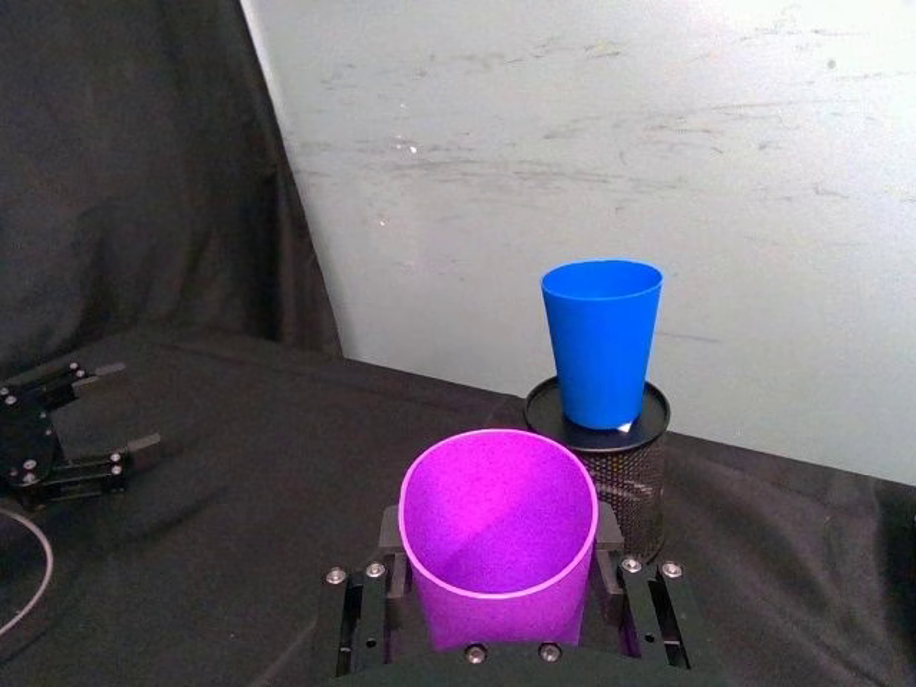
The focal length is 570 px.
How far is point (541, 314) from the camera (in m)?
0.806
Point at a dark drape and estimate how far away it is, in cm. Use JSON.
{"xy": [150, 206], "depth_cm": 77.1}
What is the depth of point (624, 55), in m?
0.598
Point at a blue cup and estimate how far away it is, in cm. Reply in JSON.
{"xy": [598, 301], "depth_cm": 27.3}
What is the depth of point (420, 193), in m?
0.837
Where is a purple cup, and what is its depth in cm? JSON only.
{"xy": [497, 511], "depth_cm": 17.5}
